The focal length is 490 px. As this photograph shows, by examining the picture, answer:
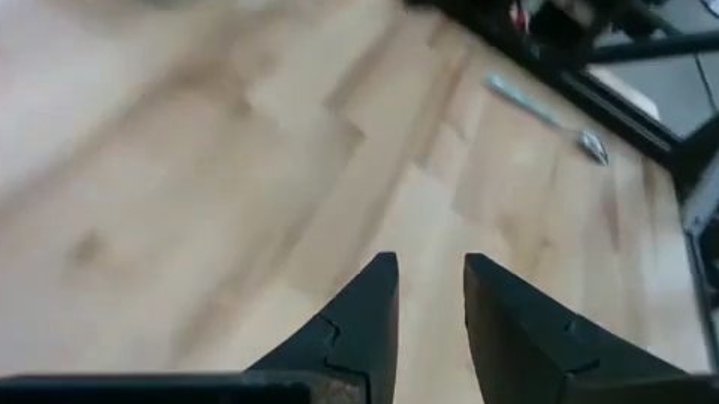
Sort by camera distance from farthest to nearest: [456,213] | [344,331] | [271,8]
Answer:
[271,8], [456,213], [344,331]

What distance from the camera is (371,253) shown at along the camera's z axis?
322 millimetres

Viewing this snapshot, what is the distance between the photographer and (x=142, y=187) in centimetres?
28.0

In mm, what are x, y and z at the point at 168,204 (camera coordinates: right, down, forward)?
(-108, 1, 281)

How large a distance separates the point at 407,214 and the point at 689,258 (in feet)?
1.16

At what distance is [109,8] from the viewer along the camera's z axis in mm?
350

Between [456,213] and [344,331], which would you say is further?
[456,213]

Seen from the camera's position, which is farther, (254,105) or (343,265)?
(254,105)

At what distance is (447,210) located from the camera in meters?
0.38

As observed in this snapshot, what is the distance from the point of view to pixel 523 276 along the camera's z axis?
37.2 cm

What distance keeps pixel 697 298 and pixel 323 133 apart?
401mm

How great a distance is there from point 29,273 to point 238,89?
0.18 meters

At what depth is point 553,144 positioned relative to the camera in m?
0.52

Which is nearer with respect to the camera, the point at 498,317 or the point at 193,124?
the point at 498,317

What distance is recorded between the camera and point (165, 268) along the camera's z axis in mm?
259

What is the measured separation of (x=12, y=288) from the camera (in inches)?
8.87

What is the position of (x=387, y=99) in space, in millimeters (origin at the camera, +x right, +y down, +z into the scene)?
(26, -92, 431)

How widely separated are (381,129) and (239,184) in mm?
141

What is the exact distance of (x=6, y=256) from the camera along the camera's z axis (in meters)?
0.23

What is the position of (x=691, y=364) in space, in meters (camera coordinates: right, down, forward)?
(0.283, 0.138, 0.396)

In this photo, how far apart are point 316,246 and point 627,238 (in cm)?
33.4

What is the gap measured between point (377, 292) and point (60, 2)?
1.172 feet

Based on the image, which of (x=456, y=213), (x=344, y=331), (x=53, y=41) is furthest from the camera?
(x=456, y=213)
